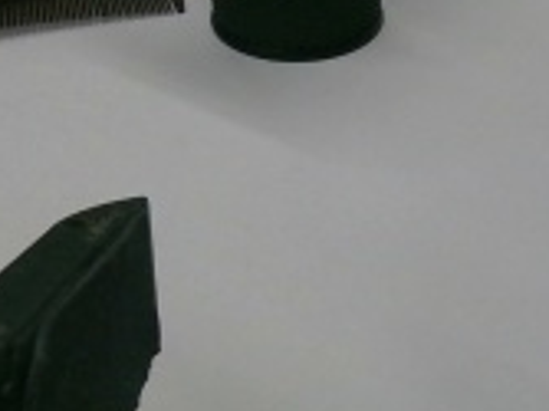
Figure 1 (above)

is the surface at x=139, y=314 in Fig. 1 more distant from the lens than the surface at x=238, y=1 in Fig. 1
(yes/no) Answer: No.
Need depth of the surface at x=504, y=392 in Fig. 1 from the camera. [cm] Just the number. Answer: 19.1
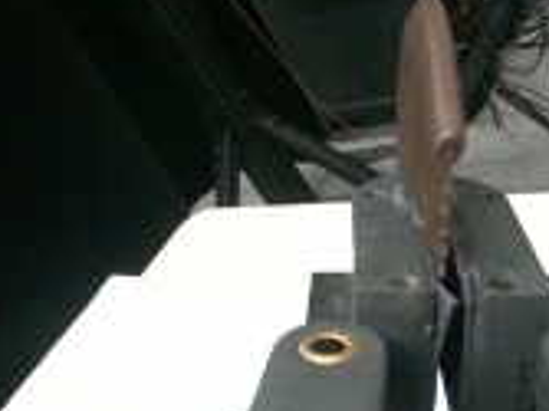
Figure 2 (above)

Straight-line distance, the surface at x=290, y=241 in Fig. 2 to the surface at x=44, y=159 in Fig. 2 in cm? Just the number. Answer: 96.4
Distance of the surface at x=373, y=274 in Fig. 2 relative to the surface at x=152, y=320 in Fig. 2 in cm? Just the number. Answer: 44.0
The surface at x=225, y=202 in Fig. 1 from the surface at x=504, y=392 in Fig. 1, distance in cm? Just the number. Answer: 11.5
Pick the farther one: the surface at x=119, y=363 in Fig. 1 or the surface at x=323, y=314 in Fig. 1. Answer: surface at x=323, y=314 in Fig. 1
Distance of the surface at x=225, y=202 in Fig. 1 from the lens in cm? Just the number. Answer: 25.5
